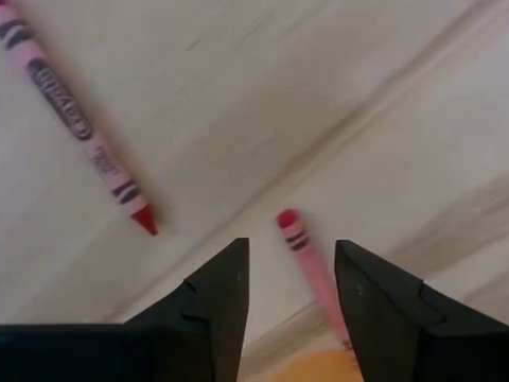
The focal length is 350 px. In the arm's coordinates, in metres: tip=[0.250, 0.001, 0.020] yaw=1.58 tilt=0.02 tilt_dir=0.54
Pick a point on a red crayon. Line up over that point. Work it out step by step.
Red crayon: pixel (11, 30)
Where the gripper would land: (287, 216)
Offset right in the image ≈ -0.089 m
Offset up in the image ≈ 0.068 m
Image right, in the arm's axes = (cos(yaw), sin(yaw)) = (cos(1.58), sin(1.58)) = (-0.009, 1.000)
Image up, in the arm's axes = (-sin(yaw), cos(yaw)) = (-1.000, -0.009)
Move = offset right · image right + offset up · image up = -0.089 · (-0.009, 1.000) + 0.068 · (-1.000, -0.009) = (-0.067, -0.090) m
Goal = tip + move = (0.250, 0.001) + (-0.067, -0.090) = (0.183, -0.089) m
Distance to move = √((-0.067)² + (-0.090)²) = 0.112 m
Already lined up (within 0.02 m)? 0.112 ≥ 0.02, so no
